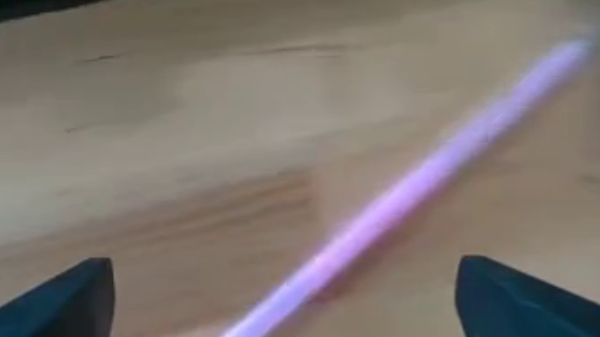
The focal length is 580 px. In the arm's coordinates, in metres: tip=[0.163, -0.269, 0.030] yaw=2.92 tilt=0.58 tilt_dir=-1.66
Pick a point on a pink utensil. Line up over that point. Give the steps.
Pink utensil: at (364, 226)
Going straight down, the gripper lands at: (290, 287)
Gap right in the picture ≈ 0.020 m
Gap up in the picture ≈ 0.016 m
Picture right, in the arm's axes = (cos(yaw), sin(yaw)) = (cos(2.92), sin(2.92)) = (-0.976, 0.220)
Picture up, in the arm's axes = (-sin(yaw), cos(yaw)) = (-0.220, -0.976)
Move = gap right × picture right + gap up × picture up = 0.020 × (-0.976, 0.220) + 0.016 × (-0.220, -0.976) = (-0.023, -0.011) m
Goal = tip + move = (0.163, -0.269) + (-0.023, -0.011) = (0.140, -0.280) m
Length of the move = √((-0.023)² + (-0.011)²) = 0.025 m
Lined up to begin with (within 0.02 m)? 0.025 ≥ 0.02, so no
